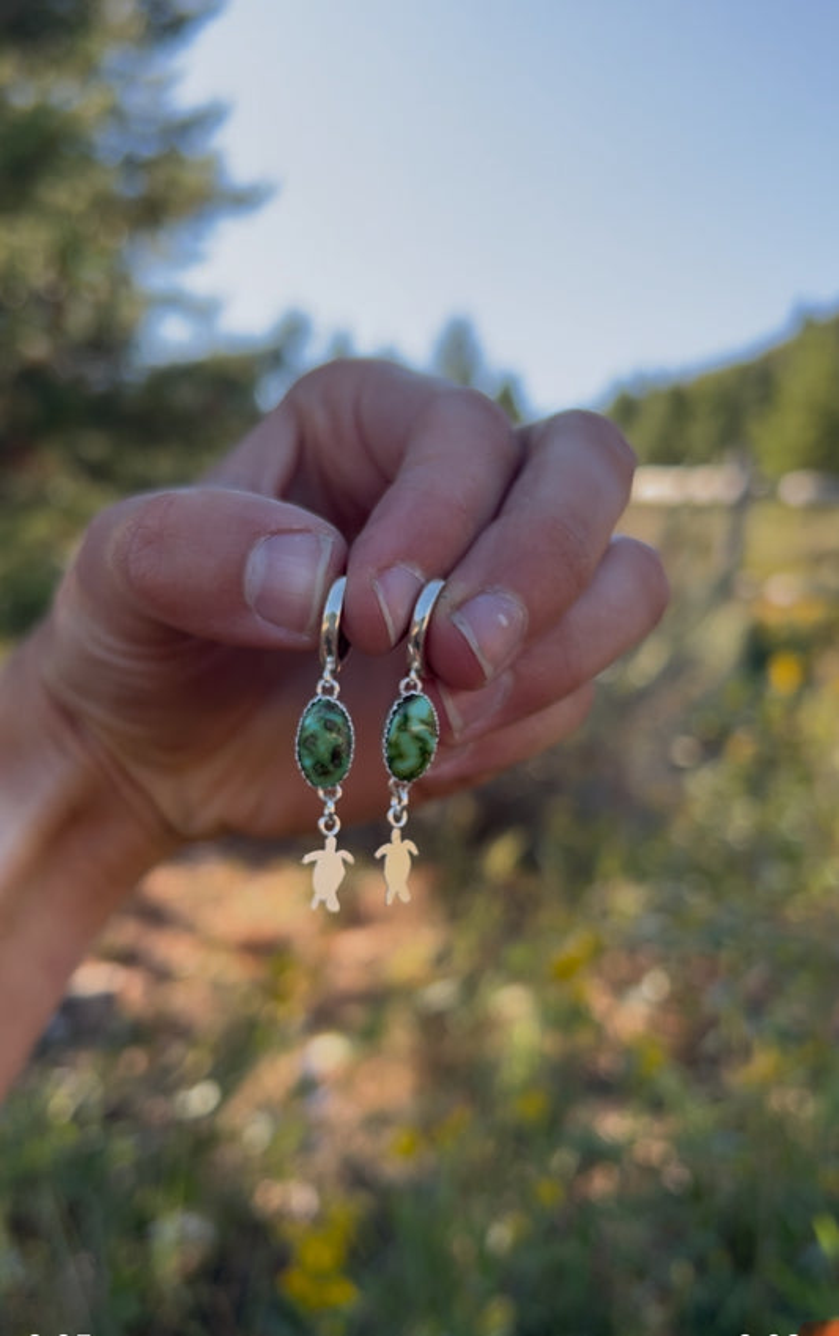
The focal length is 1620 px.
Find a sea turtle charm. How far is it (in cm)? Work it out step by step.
Position in the image: (397, 866)
Edges: (391, 904), (397, 826)
Span in pixels = sqrt((397 - 391)^2 + (904 - 826)^2) = 78 px
Actual span: about 1.0 cm
Distance from the camera = focal length * actual span / span in pixels = 1620 * 1.0 / 78 = 20.8 cm
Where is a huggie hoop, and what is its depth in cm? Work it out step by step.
Position in the image: (422, 627)
Edges: (410, 675), (433, 579)
Span in pixels = sqrt((433 - 410)^2 + (675 - 579)^2) = 99 px
Actual span: about 1.3 cm
Distance from the camera = focal length * actual span / span in pixels = 1620 * 1.3 / 99 = 21.3 cm
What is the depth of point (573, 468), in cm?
24.9
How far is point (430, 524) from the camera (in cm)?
22.8
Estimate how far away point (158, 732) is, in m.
0.317
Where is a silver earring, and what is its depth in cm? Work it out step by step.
Position in the image: (326, 752)
Edges: (326, 907), (342, 576)
Span in pixels = sqrt((342 - 326)^2 + (907 - 576)^2) = 331 px
Actual span: about 4.4 cm
Distance from the camera = focal length * actual span / span in pixels = 1620 * 4.4 / 331 = 21.5 cm
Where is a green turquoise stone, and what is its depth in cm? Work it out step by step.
Position in the image: (325, 741)
Edges: (323, 787), (326, 696)
Span in pixels = sqrt((326 - 323)^2 + (787 - 696)^2) = 91 px
Actual span: about 1.2 cm
Distance from the camera = focal length * actual span / span in pixels = 1620 * 1.2 / 91 = 21.4 cm
